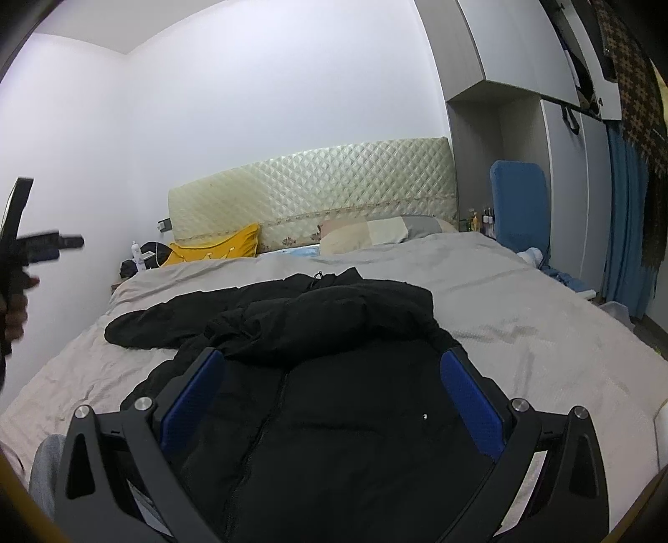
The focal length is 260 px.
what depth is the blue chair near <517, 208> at Estimated at 88.3 centimeters.
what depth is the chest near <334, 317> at Estimated at 40.1 centimeters.
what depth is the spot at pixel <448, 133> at Estimated at 120.3 centimeters.
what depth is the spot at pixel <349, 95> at Estimated at 120.3 centimeters.
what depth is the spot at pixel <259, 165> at Estimated at 130.4 centimeters.
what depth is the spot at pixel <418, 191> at Estimated at 128.3 centimeters.
